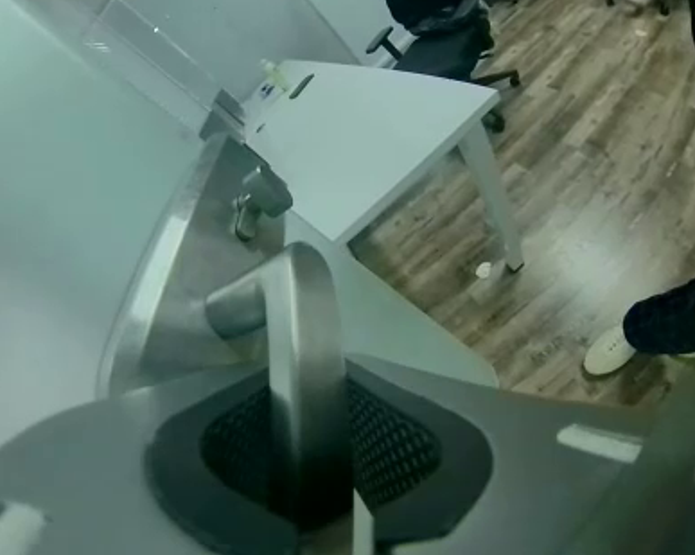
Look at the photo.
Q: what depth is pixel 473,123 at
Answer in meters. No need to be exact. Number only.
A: 0.41
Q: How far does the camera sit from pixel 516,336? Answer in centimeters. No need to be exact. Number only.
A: 84
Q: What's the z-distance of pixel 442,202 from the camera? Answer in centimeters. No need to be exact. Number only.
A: 121
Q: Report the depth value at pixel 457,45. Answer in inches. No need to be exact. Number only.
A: 35
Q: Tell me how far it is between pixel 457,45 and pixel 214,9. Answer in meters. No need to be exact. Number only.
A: 1.99
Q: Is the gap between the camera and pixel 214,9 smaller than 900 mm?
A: no
